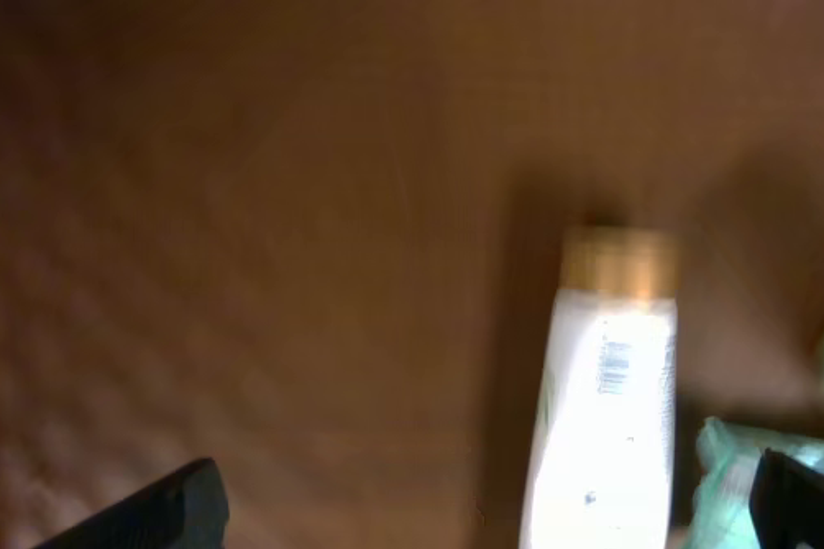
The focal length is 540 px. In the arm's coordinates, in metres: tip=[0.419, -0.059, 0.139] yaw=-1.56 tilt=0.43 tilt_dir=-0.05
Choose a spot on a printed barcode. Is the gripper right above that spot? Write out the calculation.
Printed barcode: pixel (613, 377)
Spot straight below the gripper: (482, 362)
Gap right in the image: about 0.051 m
Gap up in the image: about -0.001 m
Image right, in the arm's axes = (cos(yaw), sin(yaw)) = (cos(-1.56), sin(-1.56)) = (0.011, -1.000)
Image up, in the arm's axes = (-sin(yaw), cos(yaw)) = (1.000, 0.011)
Move = gap right * image right + gap up * image up = 0.051 * (0.011, -1.000) + (-0.001) * (1.000, 0.011) = (0.000, -0.051) m
New position = tip + move = (0.419, -0.059) + (0.000, -0.051) = (0.419, -0.110) m
Distance to move = sqrt(0.000^2 + (-0.051)^2) = 0.051 m
Lined up (within 0.02 m)? 0.051 >= 0.02, so no
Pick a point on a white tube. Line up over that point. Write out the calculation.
White tube: pixel (601, 449)
Spot straight below the gripper: (482, 362)
Gap right in the image: about 0.048 m
Gap up in the image: about -0.030 m
Image right, in the arm's axes = (cos(yaw), sin(yaw)) = (cos(-1.56), sin(-1.56)) = (0.011, -1.000)
Image up, in the arm's axes = (-sin(yaw), cos(yaw)) = (1.000, 0.011)
Move = gap right * image right + gap up * image up = 0.048 * (0.011, -1.000) + (-0.030) * (1.000, 0.011) = (-0.029, -0.048) m
New position = tip + move = (0.419, -0.059) + (-0.029, -0.048) = (0.390, -0.107) m
Distance to move = sqrt((-0.029)^2 + (-0.048)^2) = 0.056 m
Already lined up (within 0.02 m)? 0.056 >= 0.02, so no
